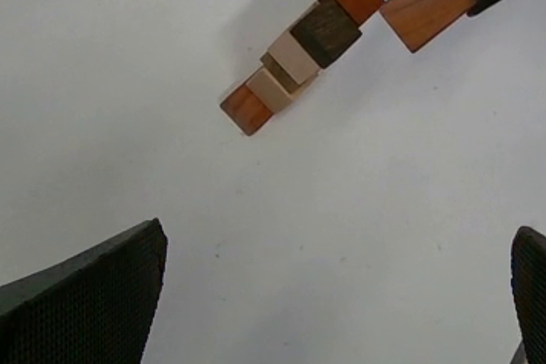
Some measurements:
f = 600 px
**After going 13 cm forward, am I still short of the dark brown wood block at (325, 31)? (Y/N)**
Y.

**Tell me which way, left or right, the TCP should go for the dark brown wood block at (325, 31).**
Pretty sure it's left.

